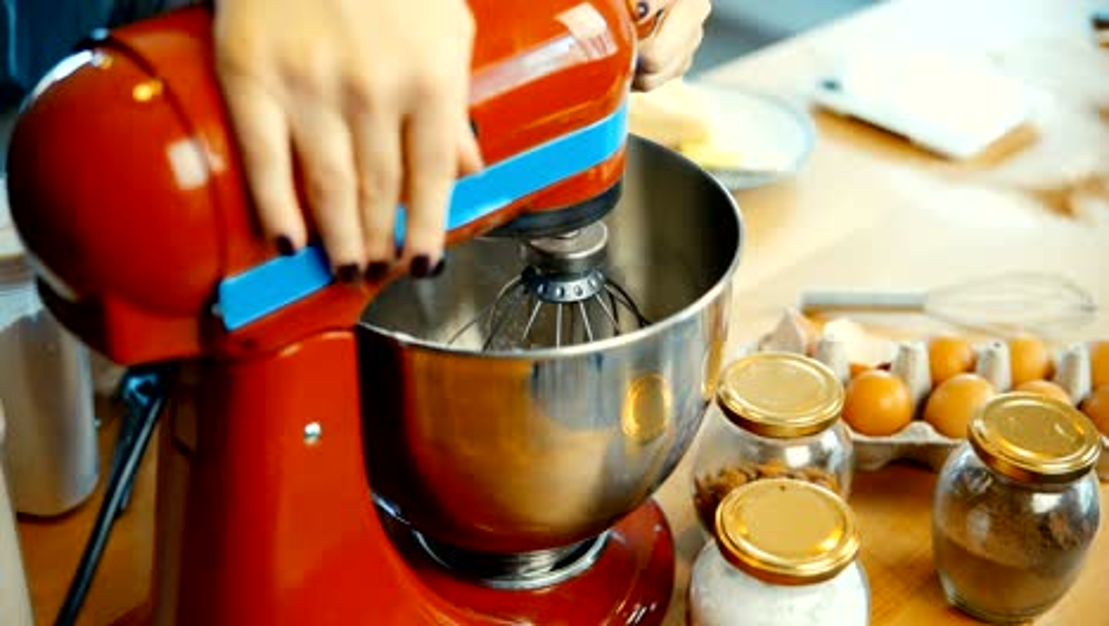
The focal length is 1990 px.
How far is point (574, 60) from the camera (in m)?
0.896
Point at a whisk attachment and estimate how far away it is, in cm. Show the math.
Position in the image: (558, 297)
Edge pixels: (451, 342), (610, 278)
Span in pixels = √((610 - 451)² + (342 - 278)²) = 171 px
True span ≈ 9.4 cm
Depth = focal length × true span / span in pixels = 1990 × 9.4 / 171 = 109.4 cm
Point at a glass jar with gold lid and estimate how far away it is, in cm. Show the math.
Position in the image: (771, 430)
Edge pixels: (693, 480), (842, 385)
Span in pixels = √((842 - 693)² + (480 - 385)²) = 177 px
True span ≈ 9.6 cm
Depth = focal length × true span / span in pixels = 1990 × 9.6 / 177 = 107.9 cm
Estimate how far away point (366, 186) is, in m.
0.843
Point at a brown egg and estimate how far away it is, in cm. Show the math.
Position in the image: (956, 404)
Edge pixels: (934, 428), (982, 378)
Span in pixels = √((982 - 934)² + (428 - 378)²) = 69 px
True span ≈ 4.0 cm
Depth = focal length × true span / span in pixels = 1990 × 4.0 / 69 = 115.4 cm
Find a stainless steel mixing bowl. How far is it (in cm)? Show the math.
Position in the image: (550, 399)
Edge pixels: (389, 513), (740, 224)
Span in pixels = √((740 - 389)² + (513 - 224)²) = 455 px
True span ≈ 22.0 cm
Depth = focal length × true span / span in pixels = 1990 × 22.0 / 455 = 96.2 cm
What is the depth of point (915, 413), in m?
1.180
